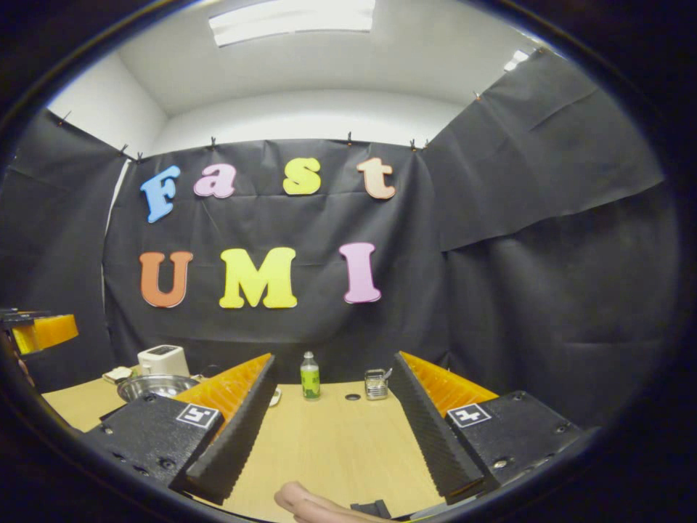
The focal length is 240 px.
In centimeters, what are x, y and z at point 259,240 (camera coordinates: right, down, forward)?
(-41.6, -11.6, 104.2)

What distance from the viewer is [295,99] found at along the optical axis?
158.8cm

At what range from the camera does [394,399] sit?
0.650 meters

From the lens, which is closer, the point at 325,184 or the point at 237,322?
the point at 237,322

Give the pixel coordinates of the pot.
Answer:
(155, 384)

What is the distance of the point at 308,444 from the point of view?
1.324 feet

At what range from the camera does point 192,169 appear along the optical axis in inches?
38.49

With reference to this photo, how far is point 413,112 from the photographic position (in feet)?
5.687

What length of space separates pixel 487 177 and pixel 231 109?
199.9cm

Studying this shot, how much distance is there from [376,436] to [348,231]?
0.942 m

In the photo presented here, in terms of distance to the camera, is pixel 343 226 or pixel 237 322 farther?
pixel 343 226

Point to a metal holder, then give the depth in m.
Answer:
(377, 383), 0.674 m

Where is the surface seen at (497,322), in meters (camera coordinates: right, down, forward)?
(0.548, 0.243, 0.702)

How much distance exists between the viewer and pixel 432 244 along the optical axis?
1.099 metres

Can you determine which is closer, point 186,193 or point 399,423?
point 399,423

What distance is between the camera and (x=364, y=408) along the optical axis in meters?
0.605

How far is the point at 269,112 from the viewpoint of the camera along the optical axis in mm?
1460

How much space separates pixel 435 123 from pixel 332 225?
65.92 inches

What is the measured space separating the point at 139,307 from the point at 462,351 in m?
1.482

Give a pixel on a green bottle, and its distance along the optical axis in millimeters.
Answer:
[308, 377], 666 millimeters
